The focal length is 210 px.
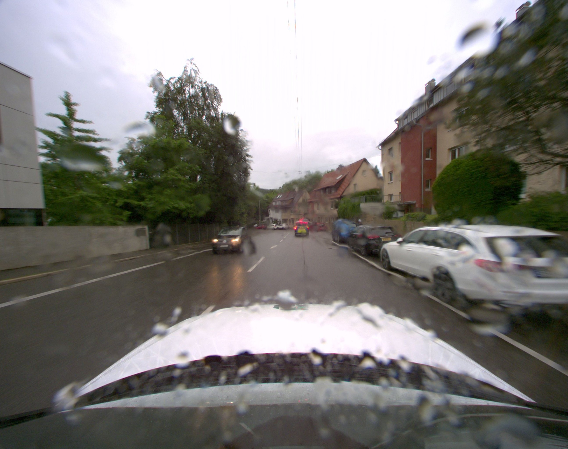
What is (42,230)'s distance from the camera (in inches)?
313

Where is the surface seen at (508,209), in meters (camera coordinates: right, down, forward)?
(6.89, -0.43, 6.65)

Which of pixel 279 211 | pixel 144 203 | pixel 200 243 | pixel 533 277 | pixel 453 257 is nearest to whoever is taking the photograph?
pixel 533 277

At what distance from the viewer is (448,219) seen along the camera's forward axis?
30.1 feet

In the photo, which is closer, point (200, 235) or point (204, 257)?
point (204, 257)

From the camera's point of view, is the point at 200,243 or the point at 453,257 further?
the point at 200,243

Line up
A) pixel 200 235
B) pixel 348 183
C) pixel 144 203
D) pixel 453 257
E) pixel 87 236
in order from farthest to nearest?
pixel 348 183
pixel 200 235
pixel 144 203
pixel 87 236
pixel 453 257

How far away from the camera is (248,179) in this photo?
22680 millimetres

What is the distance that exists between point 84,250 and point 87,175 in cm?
508

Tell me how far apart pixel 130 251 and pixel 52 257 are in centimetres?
375

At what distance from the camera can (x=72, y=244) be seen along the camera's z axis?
9.03 meters

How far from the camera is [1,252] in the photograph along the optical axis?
6850 mm

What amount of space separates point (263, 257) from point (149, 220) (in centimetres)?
1022

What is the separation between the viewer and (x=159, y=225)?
574 inches

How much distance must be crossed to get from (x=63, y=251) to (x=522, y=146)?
16.0 meters

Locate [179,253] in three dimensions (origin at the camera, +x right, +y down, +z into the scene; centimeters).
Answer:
(-622, 170, 1223)

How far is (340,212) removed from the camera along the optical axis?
30.7m

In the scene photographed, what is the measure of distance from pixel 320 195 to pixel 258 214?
1479 inches

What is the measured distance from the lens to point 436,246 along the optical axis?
14.8ft

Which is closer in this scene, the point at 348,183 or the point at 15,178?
the point at 15,178

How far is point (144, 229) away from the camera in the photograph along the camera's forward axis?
1316 centimetres

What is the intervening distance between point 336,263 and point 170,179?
12396mm

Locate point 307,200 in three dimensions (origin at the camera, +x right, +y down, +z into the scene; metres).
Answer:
(4.86, -5.47, 53.04)
